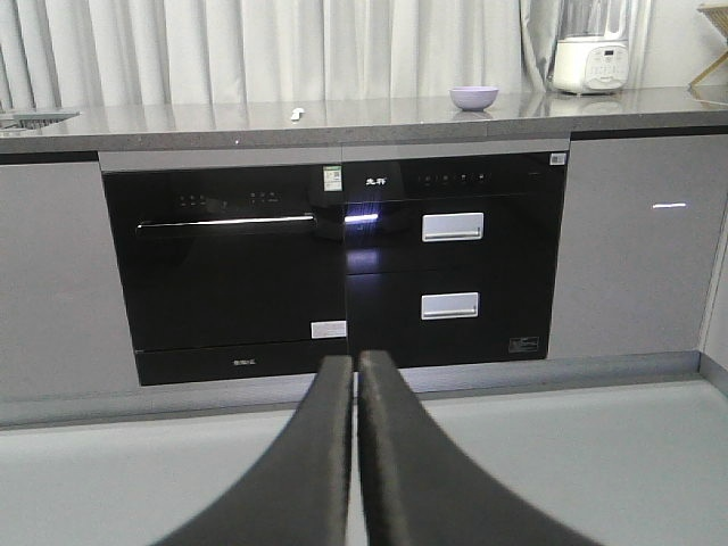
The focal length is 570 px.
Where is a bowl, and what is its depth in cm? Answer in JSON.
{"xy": [473, 97], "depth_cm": 152.3}
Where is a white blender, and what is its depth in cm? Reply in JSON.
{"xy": [593, 54], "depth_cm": 178.8}
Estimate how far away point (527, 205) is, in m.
1.516
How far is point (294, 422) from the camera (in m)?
0.088
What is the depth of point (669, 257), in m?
1.602
